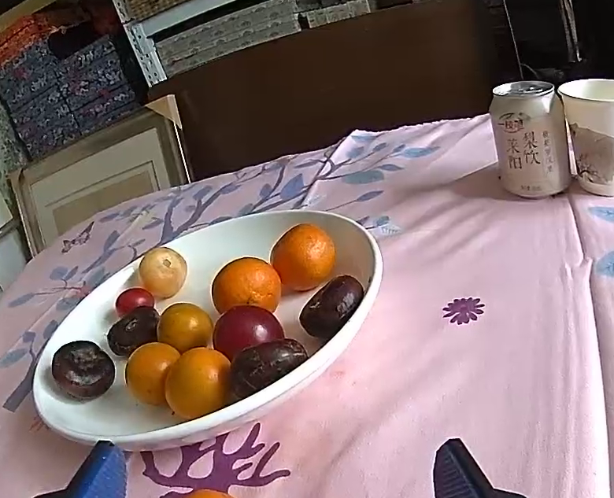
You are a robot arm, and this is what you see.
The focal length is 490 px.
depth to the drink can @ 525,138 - 35.3 centimetres
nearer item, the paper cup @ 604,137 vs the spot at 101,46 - the paper cup @ 604,137
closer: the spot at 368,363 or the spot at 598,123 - the spot at 368,363
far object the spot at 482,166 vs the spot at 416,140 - the spot at 416,140
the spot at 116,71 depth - 130.9 centimetres
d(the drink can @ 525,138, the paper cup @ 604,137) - 6.5 centimetres
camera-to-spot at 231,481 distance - 22.0 centimetres
